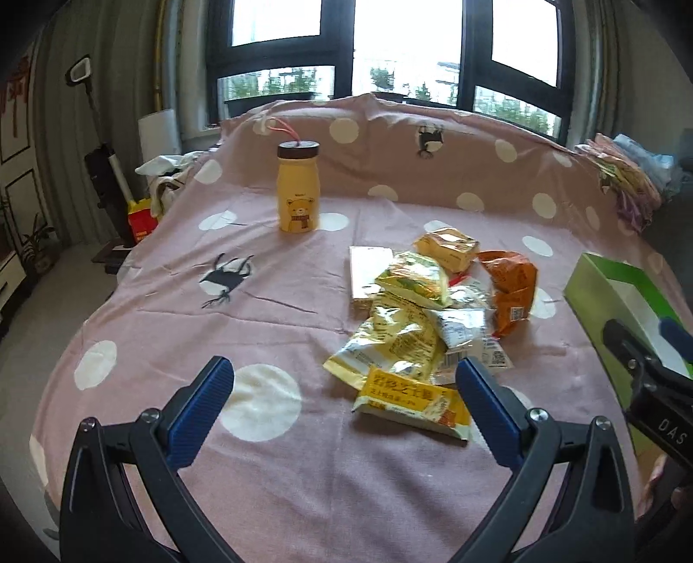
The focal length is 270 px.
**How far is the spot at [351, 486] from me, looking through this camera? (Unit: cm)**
About 13.5 cm from the camera.

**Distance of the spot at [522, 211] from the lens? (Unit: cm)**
50.8 cm.

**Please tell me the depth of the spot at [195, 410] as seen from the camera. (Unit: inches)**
About 2.8 in from the camera.

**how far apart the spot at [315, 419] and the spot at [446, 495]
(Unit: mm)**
It comes to 112 mm.

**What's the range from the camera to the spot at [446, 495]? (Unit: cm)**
Roughly 12.6 cm from the viewpoint.

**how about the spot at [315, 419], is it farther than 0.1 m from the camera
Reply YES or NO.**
YES

